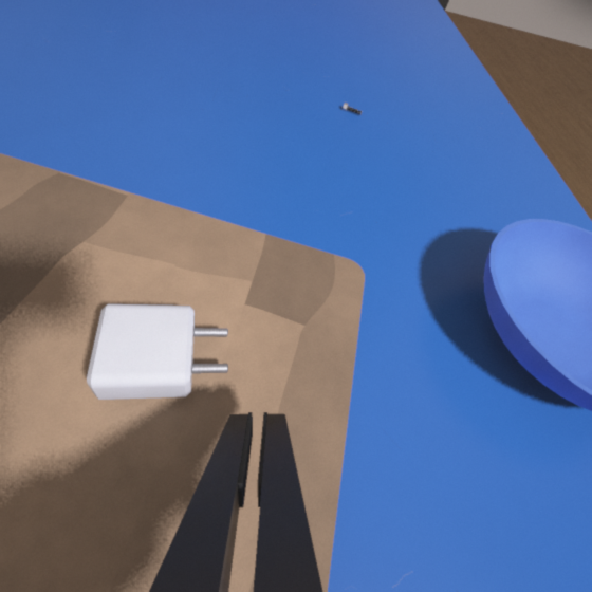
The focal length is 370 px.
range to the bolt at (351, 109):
364 mm
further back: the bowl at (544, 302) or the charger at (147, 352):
The bowl
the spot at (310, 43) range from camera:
445 mm
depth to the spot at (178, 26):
398 mm
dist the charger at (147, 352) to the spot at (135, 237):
91 mm
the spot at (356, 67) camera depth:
434 mm
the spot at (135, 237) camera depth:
220 mm
